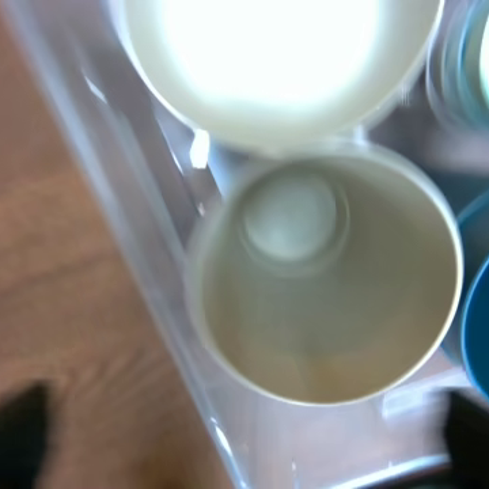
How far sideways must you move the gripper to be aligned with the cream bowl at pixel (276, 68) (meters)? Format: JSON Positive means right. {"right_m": 0.017}
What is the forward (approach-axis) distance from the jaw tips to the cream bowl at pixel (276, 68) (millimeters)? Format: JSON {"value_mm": 238}
